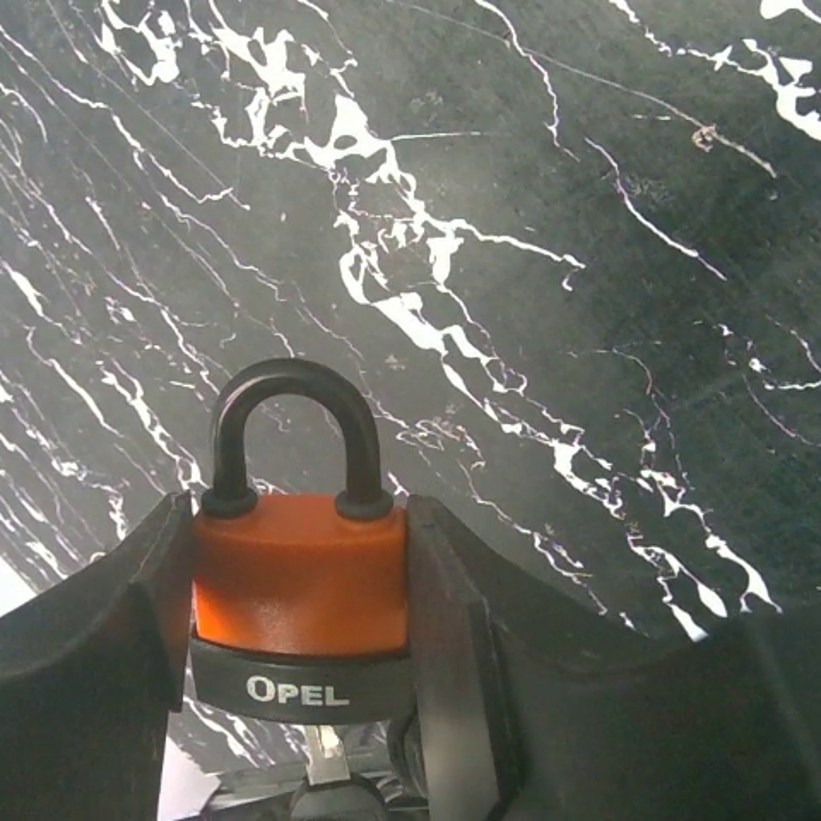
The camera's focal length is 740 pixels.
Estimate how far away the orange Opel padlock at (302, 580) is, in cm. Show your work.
Actual size ≈ 7.1 cm
Opposite edges: (302, 361), (302, 722)
Size in pixels = 722 - 361 = 361 px
Distance = focal length × actual size / size in pixels = 740 × 7.1 / 361 = 14.6 cm
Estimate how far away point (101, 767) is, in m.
0.077
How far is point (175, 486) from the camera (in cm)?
44.3
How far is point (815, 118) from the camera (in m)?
0.172
